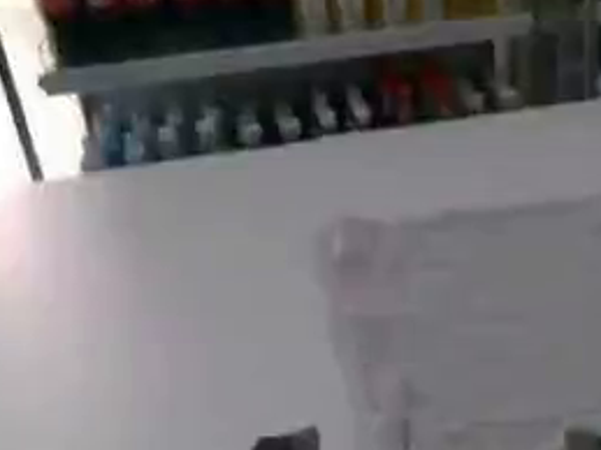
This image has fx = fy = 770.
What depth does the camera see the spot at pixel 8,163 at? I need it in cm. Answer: 214.9 centimetres
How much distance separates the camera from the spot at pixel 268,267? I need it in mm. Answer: 495 millimetres
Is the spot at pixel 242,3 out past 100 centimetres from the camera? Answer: yes
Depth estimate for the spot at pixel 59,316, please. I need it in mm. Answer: 475 millimetres
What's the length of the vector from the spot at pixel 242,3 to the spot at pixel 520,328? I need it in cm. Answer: 110.1 centimetres
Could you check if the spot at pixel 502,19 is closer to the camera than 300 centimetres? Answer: yes
